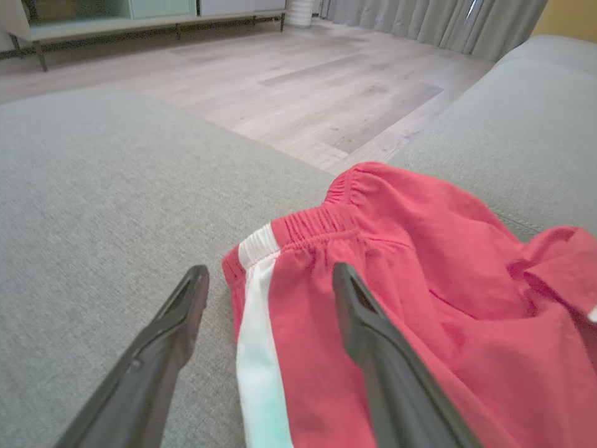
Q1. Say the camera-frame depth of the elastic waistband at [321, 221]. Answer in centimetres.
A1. 15.3 cm

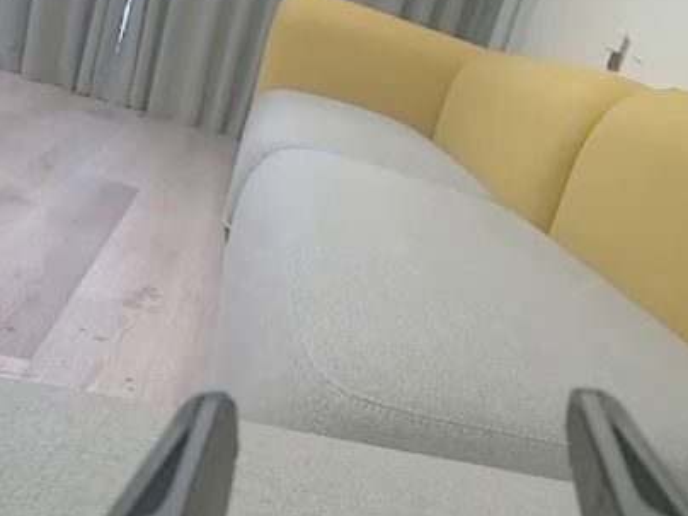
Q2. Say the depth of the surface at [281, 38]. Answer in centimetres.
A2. 286.7 cm

